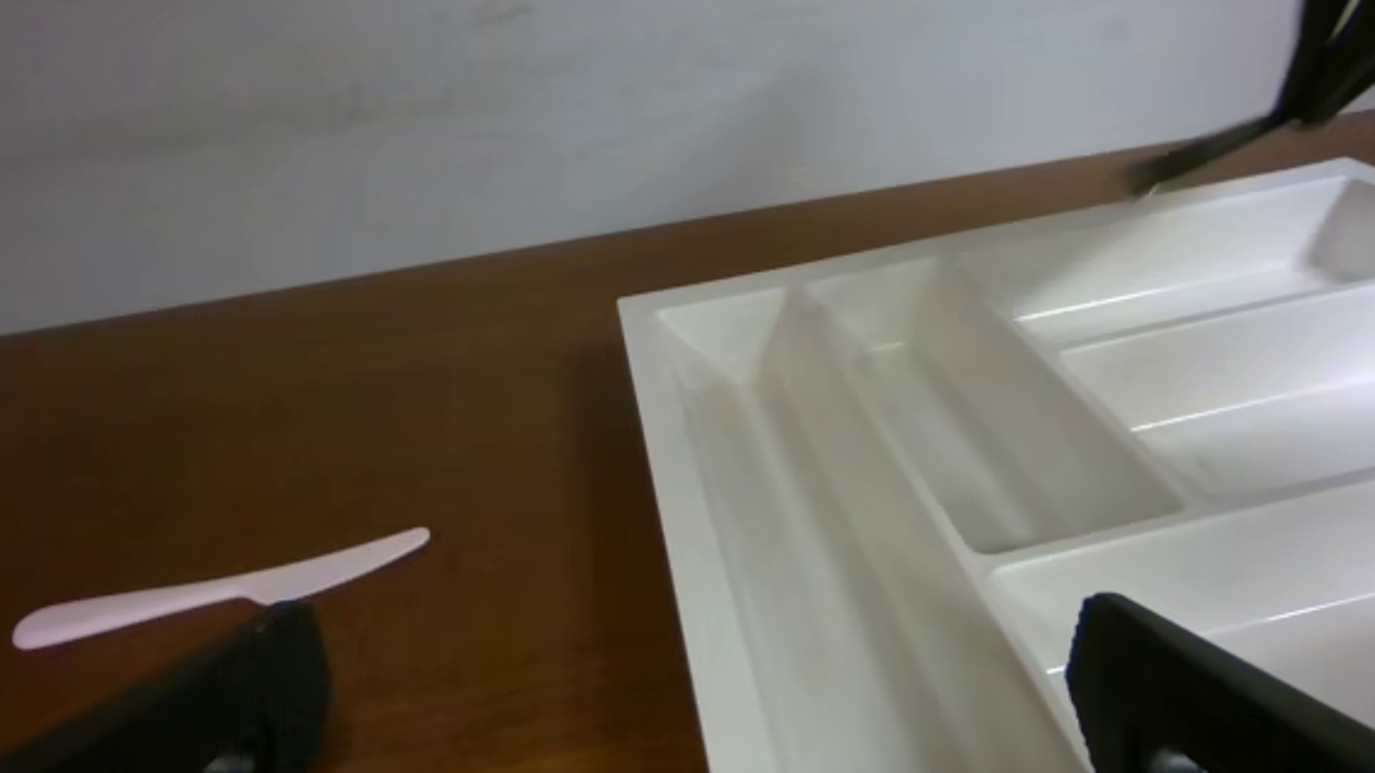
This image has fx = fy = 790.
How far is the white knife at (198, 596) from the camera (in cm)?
32.9
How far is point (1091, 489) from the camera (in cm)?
30.3
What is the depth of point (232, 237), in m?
0.591
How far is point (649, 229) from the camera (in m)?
0.621
